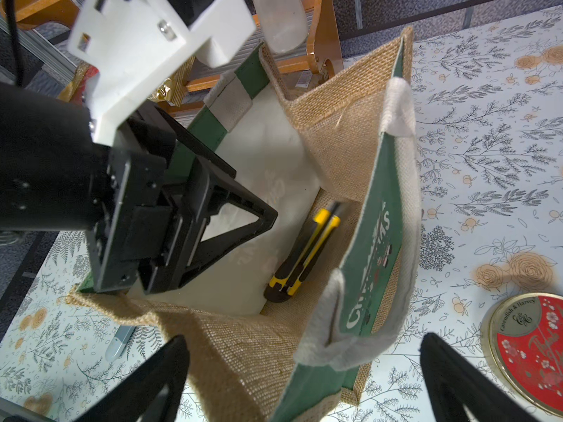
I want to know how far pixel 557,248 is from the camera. 10.0 inches
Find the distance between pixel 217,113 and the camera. 8.7 inches
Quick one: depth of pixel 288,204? 13.3 inches
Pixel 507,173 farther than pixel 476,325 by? 2.0 inches
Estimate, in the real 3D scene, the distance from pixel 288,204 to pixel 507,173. 12.3 inches
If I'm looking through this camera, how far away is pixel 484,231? 11.4 inches
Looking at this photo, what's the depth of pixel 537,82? 13.3 inches
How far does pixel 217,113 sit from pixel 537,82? 19.2 inches
